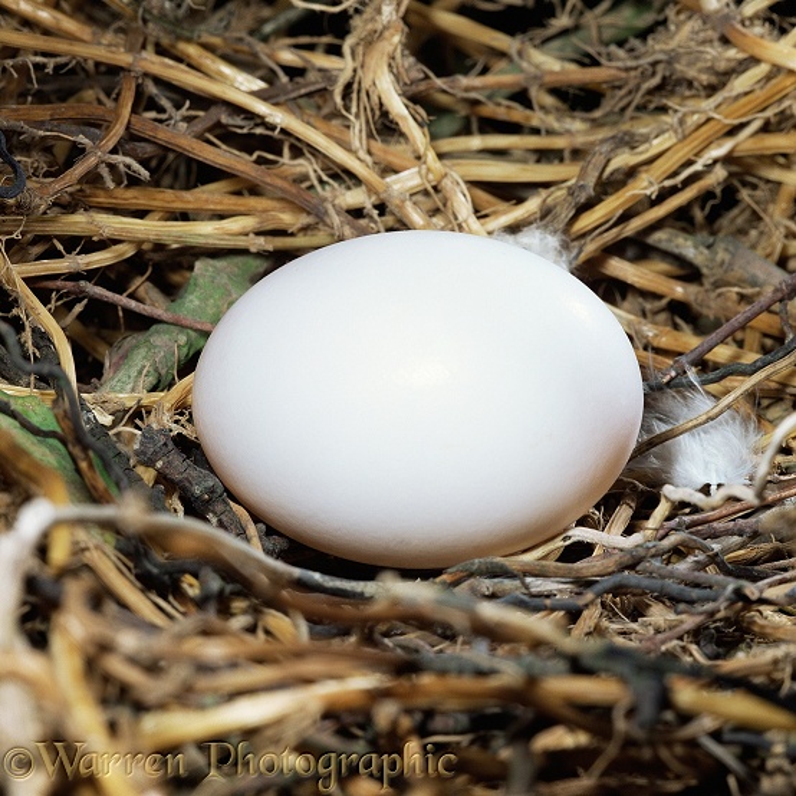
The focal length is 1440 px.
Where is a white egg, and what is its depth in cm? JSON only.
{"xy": [418, 400], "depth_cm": 11.8}
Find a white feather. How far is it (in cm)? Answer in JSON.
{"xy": [696, 446], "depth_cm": 14.1}
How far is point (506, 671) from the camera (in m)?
0.10
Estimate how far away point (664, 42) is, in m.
0.16
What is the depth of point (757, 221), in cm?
16.3
